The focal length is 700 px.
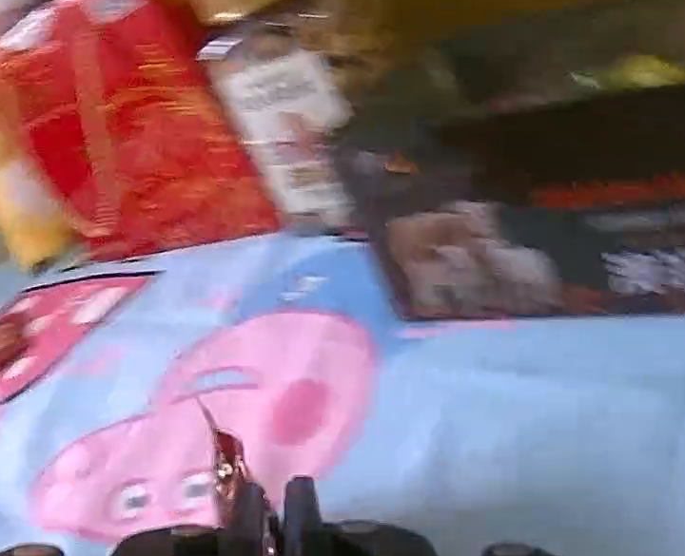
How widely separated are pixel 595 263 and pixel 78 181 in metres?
0.385

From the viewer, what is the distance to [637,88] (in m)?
0.190

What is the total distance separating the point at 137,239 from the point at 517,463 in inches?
14.69

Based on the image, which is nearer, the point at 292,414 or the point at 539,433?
the point at 539,433

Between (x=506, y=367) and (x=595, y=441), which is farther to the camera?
(x=506, y=367)

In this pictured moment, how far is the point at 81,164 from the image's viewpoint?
18.84 inches

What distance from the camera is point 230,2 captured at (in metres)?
0.349

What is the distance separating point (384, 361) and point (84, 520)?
0.471 ft

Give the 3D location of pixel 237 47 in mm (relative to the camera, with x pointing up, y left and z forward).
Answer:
(124, 54, 362)

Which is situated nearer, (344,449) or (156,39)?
(344,449)

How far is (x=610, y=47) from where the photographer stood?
29.4 cm

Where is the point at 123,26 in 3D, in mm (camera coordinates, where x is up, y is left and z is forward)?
(150, 125, 384)

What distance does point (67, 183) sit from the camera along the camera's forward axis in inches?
19.55

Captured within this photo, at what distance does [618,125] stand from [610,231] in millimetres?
38

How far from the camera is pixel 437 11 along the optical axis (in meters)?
0.442

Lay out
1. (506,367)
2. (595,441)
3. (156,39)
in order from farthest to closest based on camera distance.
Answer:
(156,39) → (506,367) → (595,441)

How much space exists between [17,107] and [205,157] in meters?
0.163

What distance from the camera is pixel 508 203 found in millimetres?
237

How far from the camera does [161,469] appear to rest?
0.281 m

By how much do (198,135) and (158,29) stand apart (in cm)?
7.1

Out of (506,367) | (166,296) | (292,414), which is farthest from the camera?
(166,296)

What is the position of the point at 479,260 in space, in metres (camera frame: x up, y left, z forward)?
(0.007, -0.050, 0.257)

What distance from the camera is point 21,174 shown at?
54.6 centimetres
